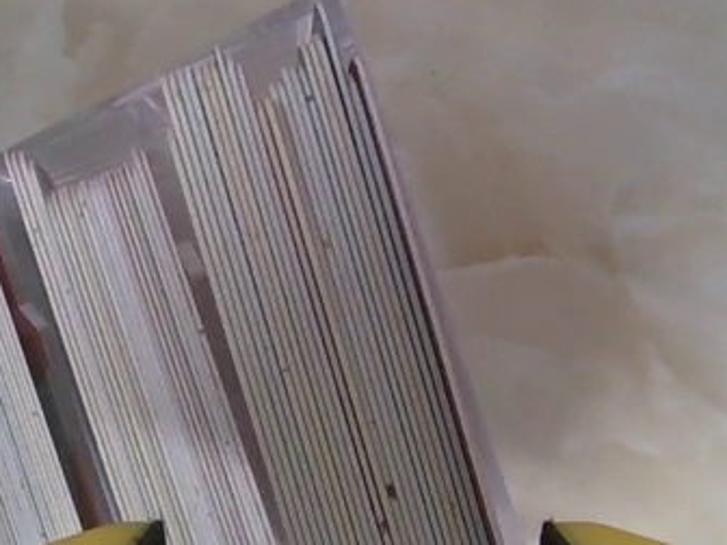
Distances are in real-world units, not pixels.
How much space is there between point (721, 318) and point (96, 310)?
10.9 centimetres

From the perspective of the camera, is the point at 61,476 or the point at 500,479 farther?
the point at 500,479

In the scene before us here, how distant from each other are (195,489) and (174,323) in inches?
0.88

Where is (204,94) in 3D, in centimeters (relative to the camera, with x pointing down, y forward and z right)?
(-2.2, 10.6, -2.0)

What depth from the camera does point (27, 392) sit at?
124 mm

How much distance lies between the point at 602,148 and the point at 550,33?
2.4 cm

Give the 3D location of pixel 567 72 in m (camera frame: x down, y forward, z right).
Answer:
(-0.037, 0.158, 0.038)

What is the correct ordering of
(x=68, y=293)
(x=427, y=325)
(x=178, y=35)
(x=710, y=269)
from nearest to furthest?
(x=427, y=325)
(x=68, y=293)
(x=710, y=269)
(x=178, y=35)

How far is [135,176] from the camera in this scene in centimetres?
11.1

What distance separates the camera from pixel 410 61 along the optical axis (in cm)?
16.5

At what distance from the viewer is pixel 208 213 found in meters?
0.106

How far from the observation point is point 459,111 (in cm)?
16.4

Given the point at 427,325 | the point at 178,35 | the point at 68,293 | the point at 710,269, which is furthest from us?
the point at 178,35

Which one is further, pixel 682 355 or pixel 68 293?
pixel 682 355

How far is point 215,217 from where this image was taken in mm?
106

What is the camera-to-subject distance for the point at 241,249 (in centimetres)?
10.5

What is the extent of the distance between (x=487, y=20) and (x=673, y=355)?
7.2cm

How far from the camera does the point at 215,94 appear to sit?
10.5 cm

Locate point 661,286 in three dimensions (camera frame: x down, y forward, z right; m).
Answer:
(0.003, 0.158, 0.055)

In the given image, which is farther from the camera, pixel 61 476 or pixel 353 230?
pixel 61 476

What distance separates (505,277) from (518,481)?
0.132 ft

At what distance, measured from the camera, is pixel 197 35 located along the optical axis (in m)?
0.176
